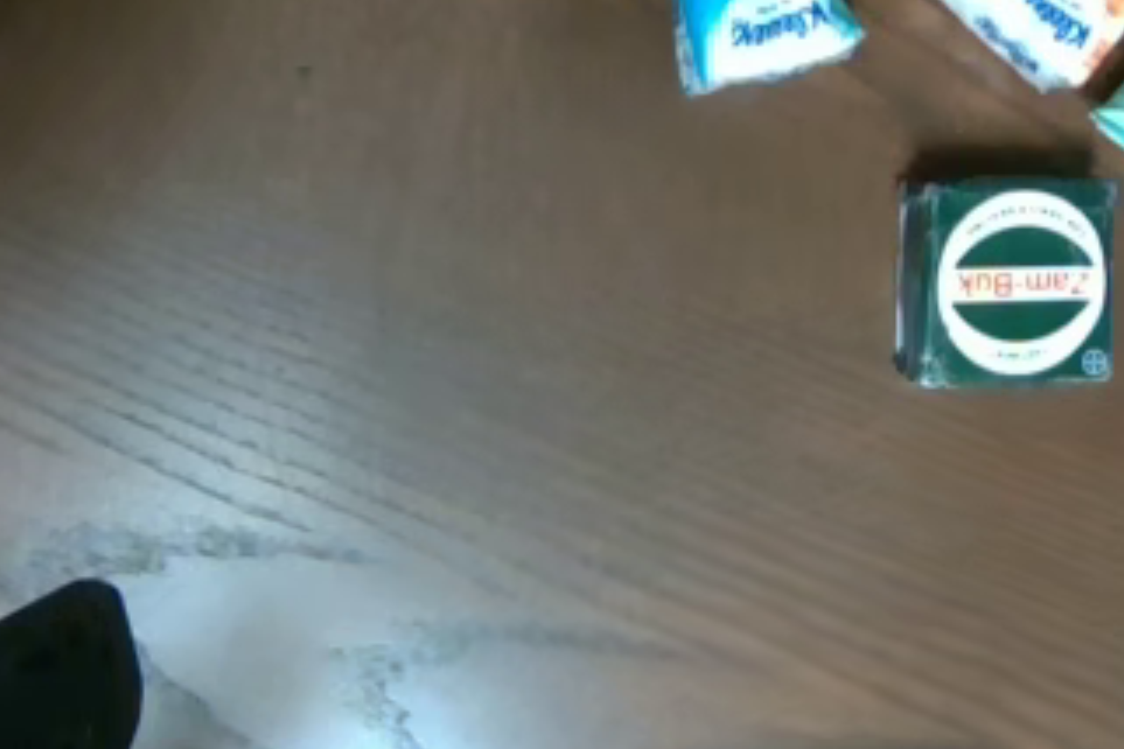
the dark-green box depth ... 34.0 cm
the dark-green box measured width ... 6.6 cm
